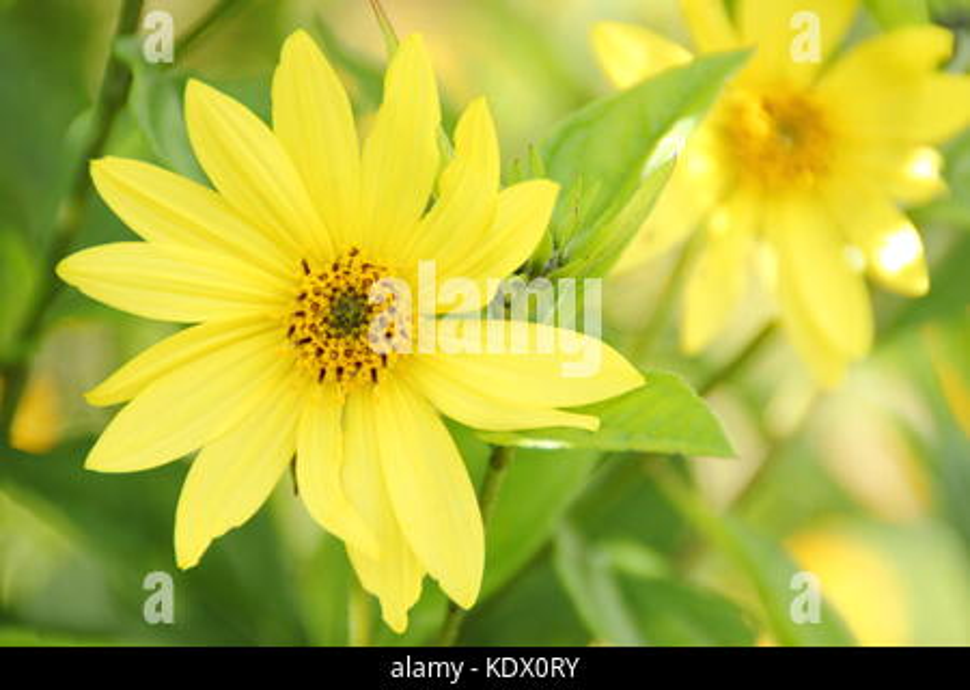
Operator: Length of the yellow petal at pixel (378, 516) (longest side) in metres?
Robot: 0.033
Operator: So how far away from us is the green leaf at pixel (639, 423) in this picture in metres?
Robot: 0.281
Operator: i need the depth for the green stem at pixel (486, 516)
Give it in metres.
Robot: 0.291
